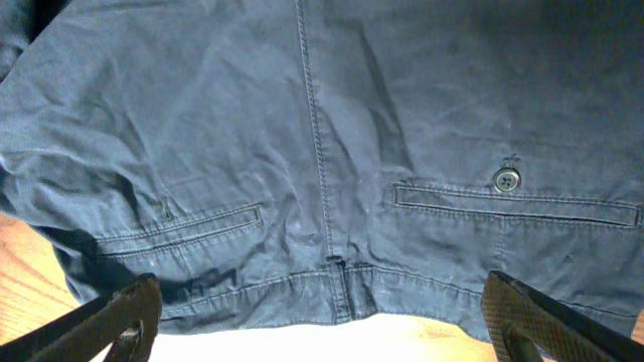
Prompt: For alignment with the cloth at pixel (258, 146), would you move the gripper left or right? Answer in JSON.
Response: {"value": "left"}

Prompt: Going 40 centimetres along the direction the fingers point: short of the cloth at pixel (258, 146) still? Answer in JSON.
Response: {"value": false}

